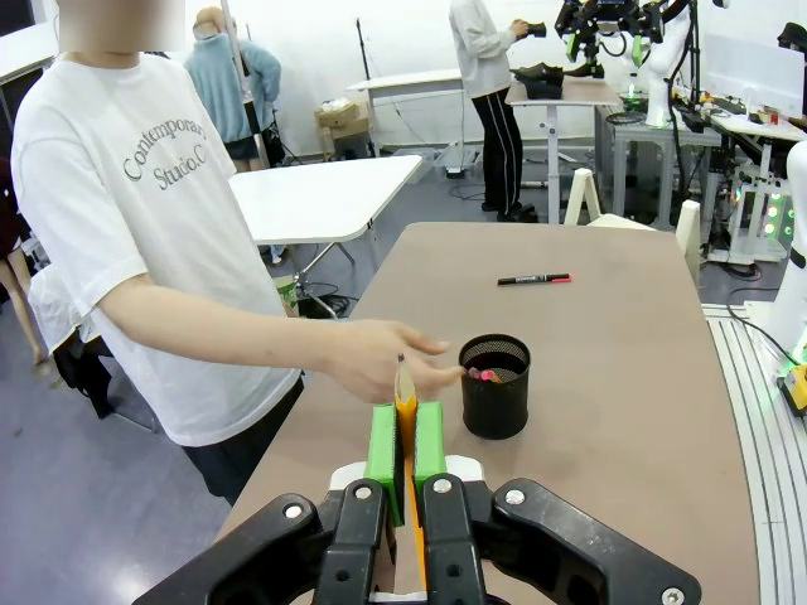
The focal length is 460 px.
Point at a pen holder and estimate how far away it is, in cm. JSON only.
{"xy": [494, 409], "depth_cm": 50.5}
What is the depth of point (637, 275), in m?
0.761
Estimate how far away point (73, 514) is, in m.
1.535
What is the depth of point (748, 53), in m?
1.663
